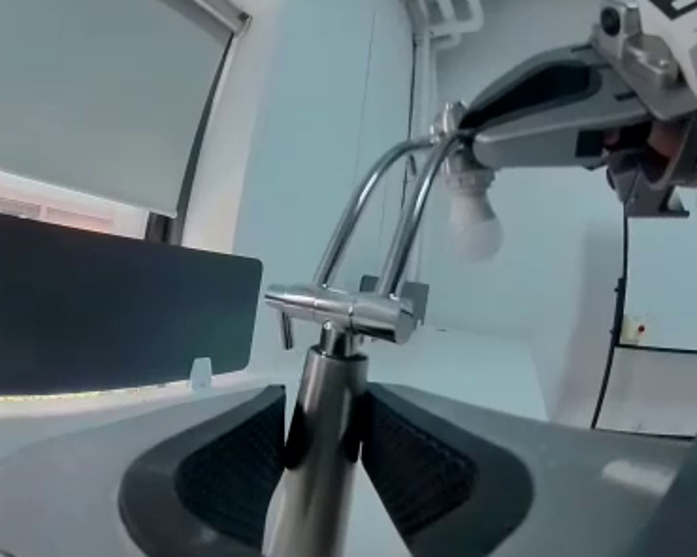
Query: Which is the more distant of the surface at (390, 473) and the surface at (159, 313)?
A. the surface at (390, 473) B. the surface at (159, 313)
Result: B
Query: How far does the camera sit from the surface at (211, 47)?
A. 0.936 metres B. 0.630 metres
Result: B
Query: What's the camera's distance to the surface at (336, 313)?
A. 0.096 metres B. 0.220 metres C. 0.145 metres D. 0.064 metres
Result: A
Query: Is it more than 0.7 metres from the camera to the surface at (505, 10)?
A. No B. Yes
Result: B
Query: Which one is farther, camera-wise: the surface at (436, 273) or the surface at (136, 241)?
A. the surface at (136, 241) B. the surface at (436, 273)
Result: B
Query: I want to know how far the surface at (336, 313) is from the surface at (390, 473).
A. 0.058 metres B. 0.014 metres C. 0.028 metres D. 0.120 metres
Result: A
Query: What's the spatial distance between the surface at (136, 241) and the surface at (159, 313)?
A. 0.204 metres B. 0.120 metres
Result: B
